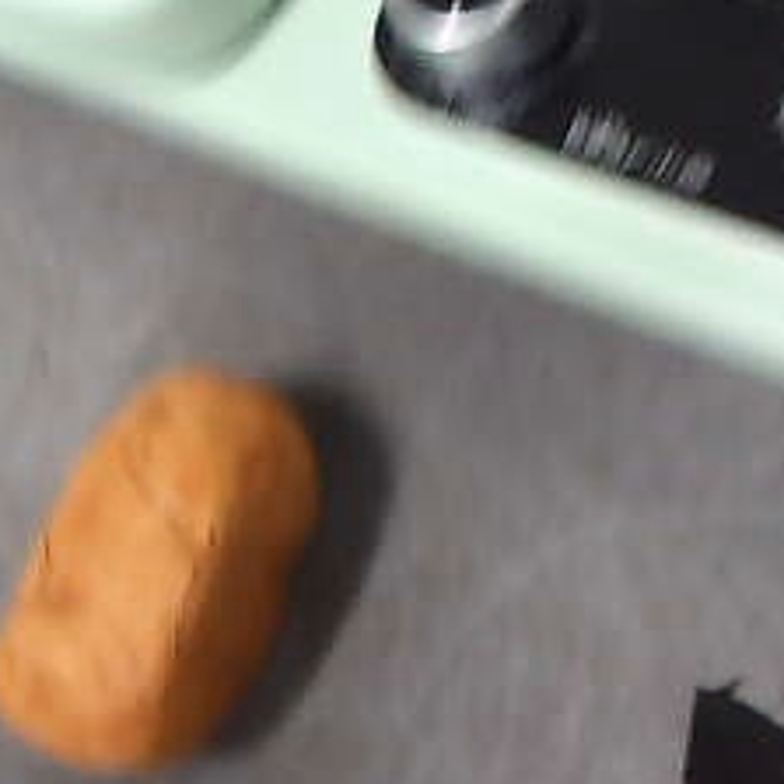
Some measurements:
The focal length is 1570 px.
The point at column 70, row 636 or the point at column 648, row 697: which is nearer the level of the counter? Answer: It's the point at column 648, row 697.
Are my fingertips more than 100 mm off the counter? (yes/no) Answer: Yes
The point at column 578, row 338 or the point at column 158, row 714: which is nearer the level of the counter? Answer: It's the point at column 578, row 338.
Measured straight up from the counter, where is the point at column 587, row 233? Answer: It's 53 mm up.
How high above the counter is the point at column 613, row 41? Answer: It's 57 mm up.
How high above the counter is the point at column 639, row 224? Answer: Its height is 54 mm.
